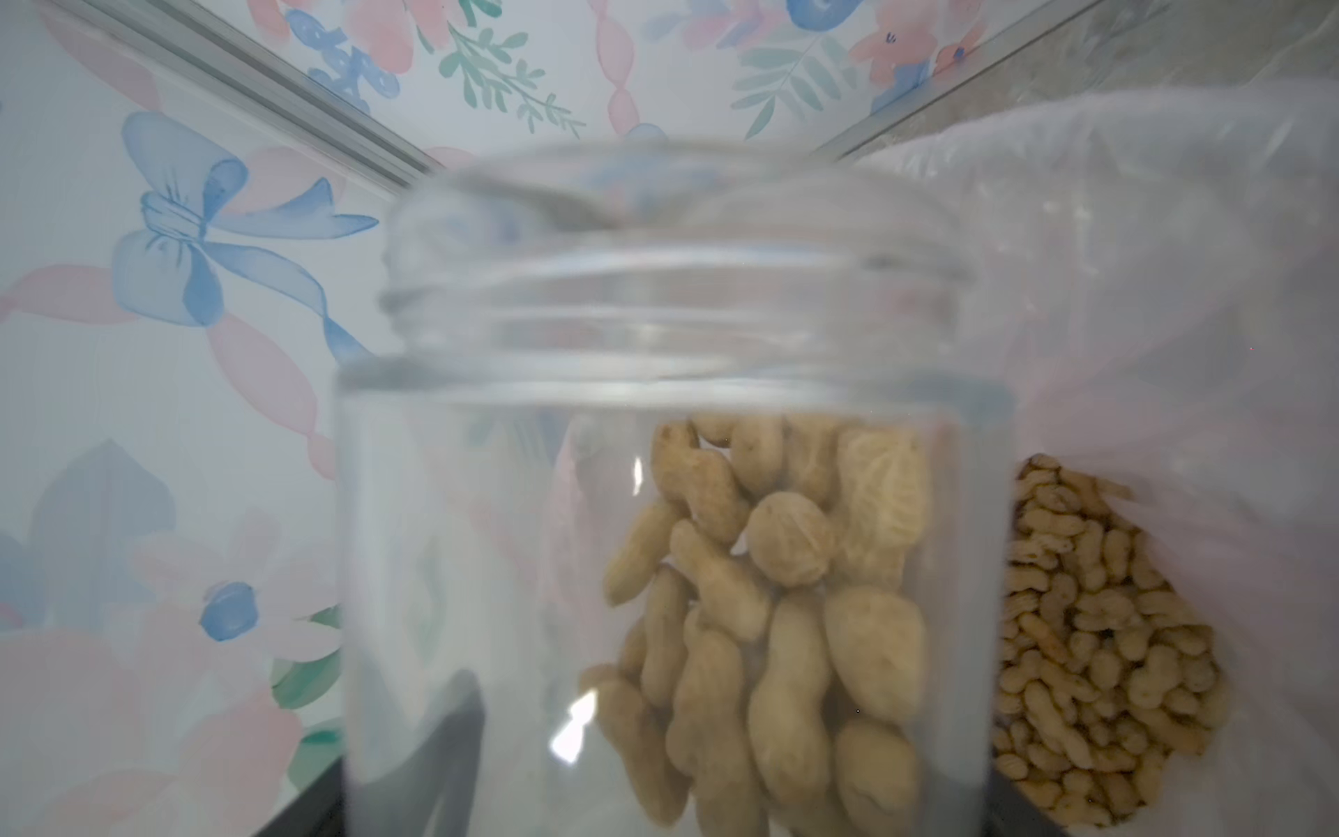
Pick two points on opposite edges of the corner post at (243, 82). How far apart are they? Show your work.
True size ≈ 4.6 cm
Edge pixels: (232, 103), (263, 47)
Size in the image = sqrt((263 - 232)^2 + (103 - 47)^2) = 64 px
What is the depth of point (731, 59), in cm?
39.5
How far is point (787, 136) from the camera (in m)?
0.463
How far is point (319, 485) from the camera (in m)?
0.338
